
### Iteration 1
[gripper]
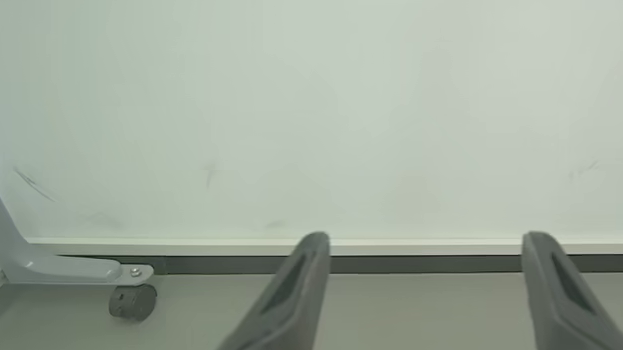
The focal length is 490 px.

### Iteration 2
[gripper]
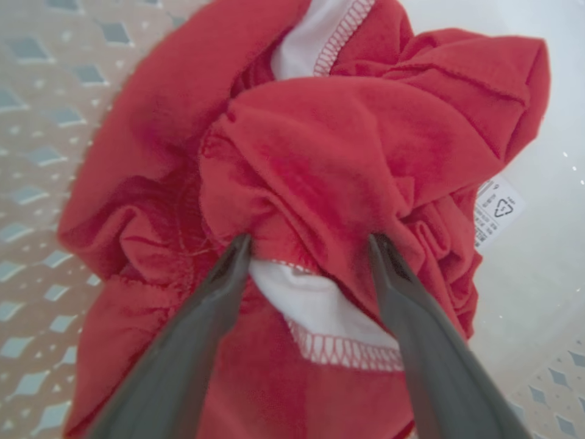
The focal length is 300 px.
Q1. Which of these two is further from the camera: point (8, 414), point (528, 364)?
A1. point (528, 364)

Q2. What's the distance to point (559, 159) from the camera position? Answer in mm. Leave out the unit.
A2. 125

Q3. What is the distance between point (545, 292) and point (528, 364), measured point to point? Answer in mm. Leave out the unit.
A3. 35

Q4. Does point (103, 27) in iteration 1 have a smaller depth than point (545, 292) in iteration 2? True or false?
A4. false

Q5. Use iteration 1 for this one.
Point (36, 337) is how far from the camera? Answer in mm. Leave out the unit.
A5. 732

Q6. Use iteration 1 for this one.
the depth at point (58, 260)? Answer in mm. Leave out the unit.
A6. 757

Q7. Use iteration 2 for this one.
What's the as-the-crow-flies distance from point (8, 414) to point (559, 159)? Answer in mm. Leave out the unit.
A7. 227

